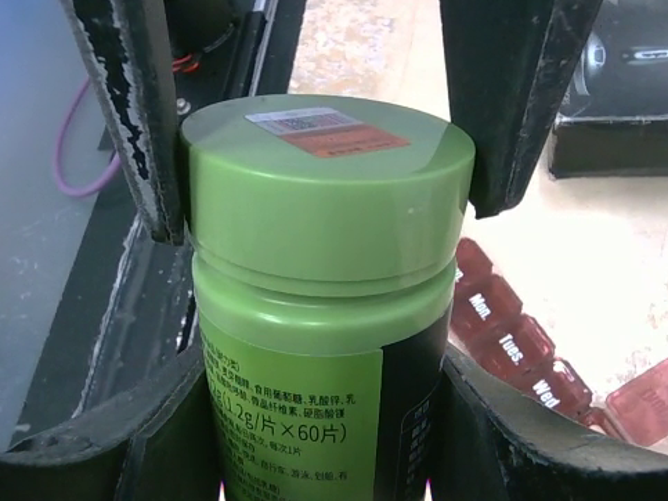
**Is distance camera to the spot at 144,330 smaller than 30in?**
yes

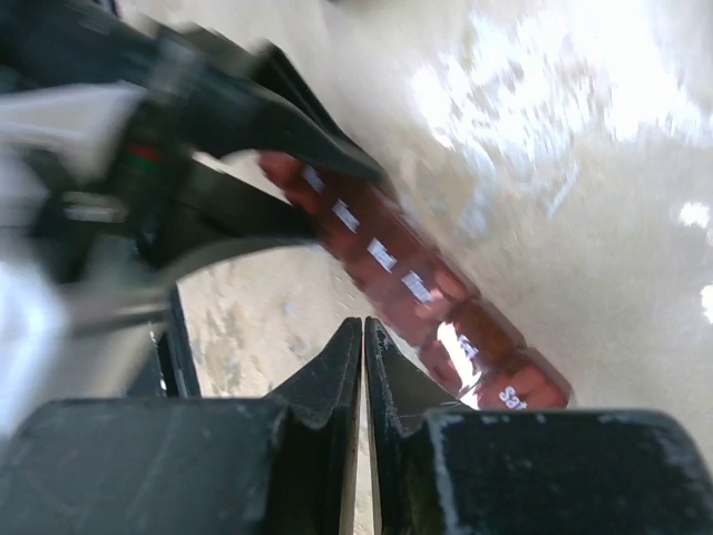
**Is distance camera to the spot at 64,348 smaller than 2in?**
no

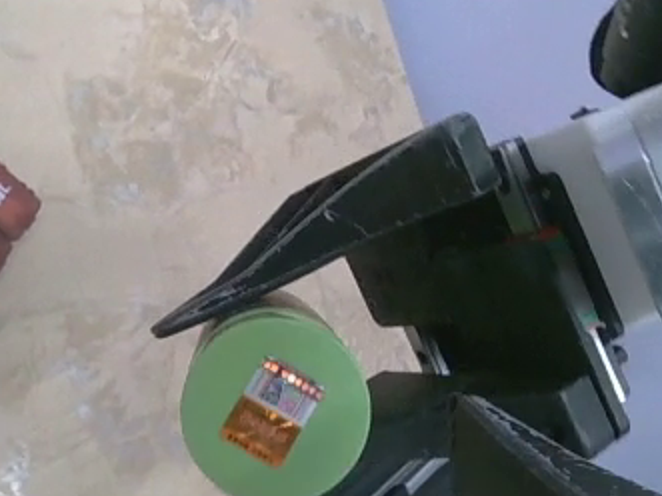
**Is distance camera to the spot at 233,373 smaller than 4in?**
no

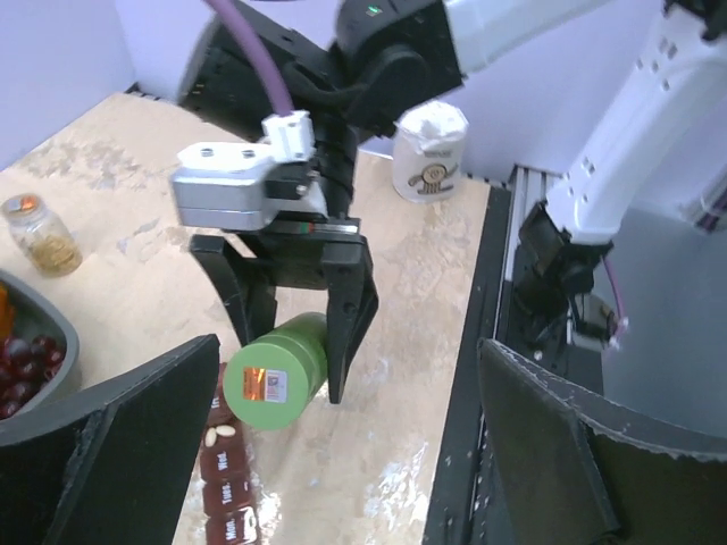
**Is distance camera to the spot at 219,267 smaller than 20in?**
yes

